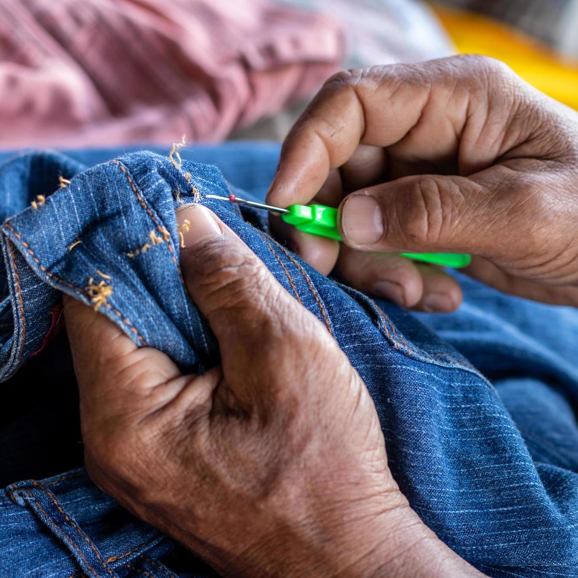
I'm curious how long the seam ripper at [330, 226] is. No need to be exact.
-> 4 in
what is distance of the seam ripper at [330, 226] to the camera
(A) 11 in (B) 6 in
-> (A)
